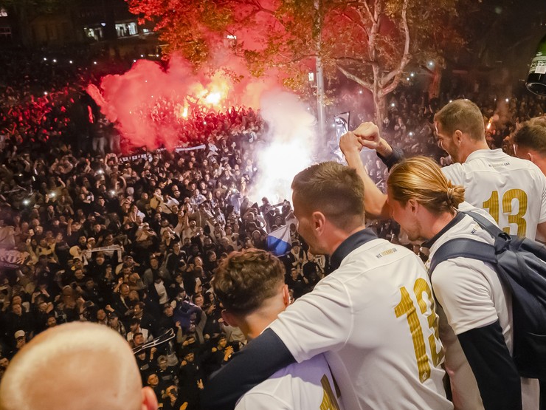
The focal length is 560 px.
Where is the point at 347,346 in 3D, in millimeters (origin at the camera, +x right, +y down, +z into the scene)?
(300, 560, 2170)

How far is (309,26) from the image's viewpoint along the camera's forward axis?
15.9 m

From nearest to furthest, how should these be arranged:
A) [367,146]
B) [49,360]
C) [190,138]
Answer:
[49,360] < [367,146] < [190,138]

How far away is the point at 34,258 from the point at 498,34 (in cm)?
2162

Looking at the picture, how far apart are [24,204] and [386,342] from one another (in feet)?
38.7

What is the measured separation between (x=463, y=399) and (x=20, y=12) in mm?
50170

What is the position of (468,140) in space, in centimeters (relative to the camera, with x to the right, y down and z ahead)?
(146, -48, 406)

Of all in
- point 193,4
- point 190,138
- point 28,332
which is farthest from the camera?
point 190,138

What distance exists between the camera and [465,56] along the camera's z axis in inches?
1093

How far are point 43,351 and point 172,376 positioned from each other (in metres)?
5.61

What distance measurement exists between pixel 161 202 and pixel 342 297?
1071 cm

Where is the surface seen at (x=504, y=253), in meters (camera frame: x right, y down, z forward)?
(1.10, 0.23, 2.53)

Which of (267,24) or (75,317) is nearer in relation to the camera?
(75,317)

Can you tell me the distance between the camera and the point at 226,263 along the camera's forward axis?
244 cm

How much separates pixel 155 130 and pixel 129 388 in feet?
82.7

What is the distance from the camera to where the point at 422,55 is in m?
20.3

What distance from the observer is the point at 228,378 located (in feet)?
6.59

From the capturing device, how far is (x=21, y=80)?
115ft

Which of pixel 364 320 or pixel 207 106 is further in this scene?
pixel 207 106

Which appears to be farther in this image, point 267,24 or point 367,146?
point 267,24

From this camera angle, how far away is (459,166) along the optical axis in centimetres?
385

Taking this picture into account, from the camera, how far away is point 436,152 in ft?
55.7

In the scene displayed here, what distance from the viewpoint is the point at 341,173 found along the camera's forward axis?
2.53 meters
